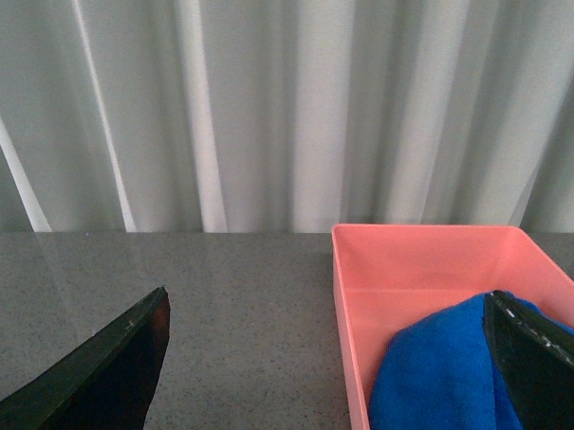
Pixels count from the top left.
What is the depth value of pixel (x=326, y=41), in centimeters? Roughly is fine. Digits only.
51
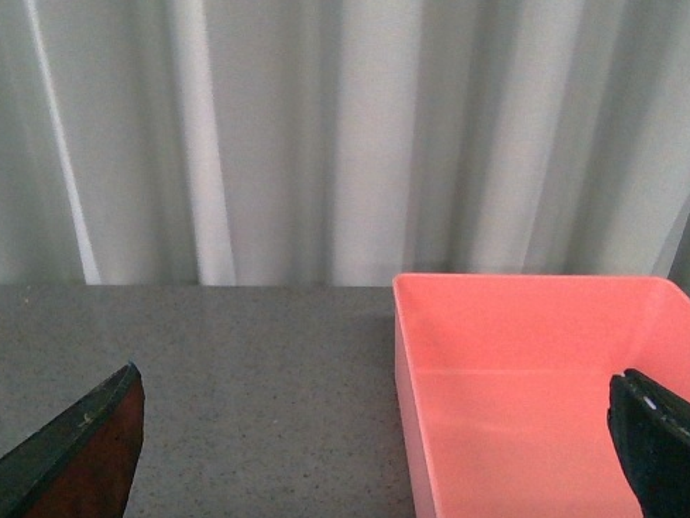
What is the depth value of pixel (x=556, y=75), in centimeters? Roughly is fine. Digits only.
55
